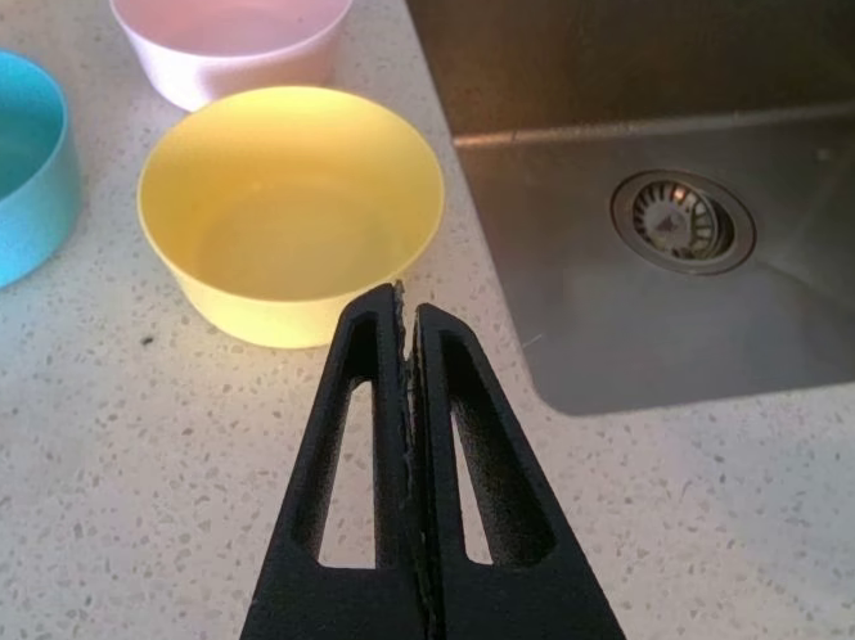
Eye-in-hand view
Which one's nearer, the yellow bowl or the round drain strainer?
the yellow bowl
Check whether the round drain strainer measures more than 30 centimetres from side to side.
nope
What is the true 3D distance from the basin near x=786, y=90 to the round drain strainer near x=683, y=222? A rough figure will do. Write numbers in words.
eighteen centimetres
